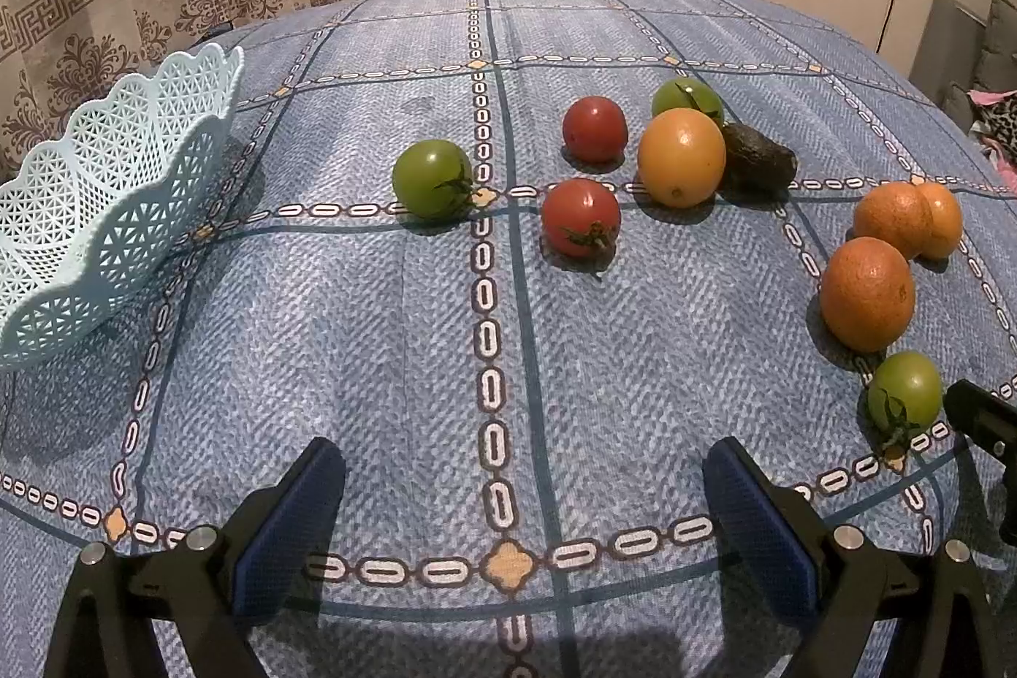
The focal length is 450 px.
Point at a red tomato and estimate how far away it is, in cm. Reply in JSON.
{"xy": [579, 213], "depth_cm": 13.8}
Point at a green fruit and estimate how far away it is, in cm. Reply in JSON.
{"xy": [433, 170], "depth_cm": 14.7}
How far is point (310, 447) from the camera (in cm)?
9.9
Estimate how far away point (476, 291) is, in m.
0.144
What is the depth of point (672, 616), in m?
0.087
